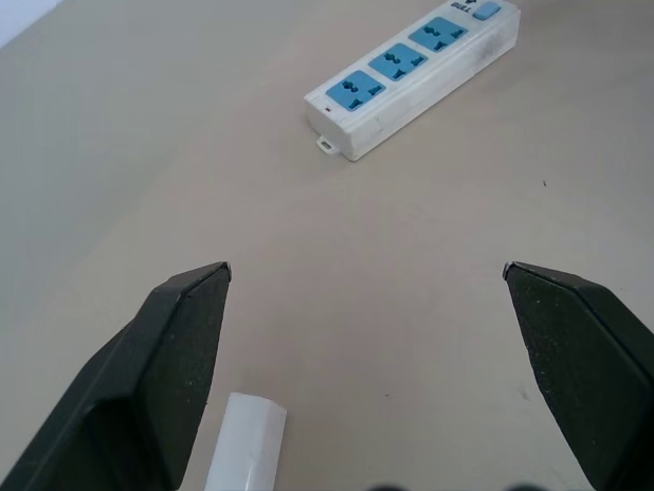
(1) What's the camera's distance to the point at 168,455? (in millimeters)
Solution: Its depth is about 66 mm.
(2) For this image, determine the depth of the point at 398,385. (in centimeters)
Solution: Maybe 21.8 cm.
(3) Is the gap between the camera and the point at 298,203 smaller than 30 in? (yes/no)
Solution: yes
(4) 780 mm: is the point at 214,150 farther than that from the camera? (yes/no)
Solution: no
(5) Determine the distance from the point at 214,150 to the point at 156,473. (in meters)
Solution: 0.311 m
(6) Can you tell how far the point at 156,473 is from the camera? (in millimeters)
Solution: It's about 67 mm away.
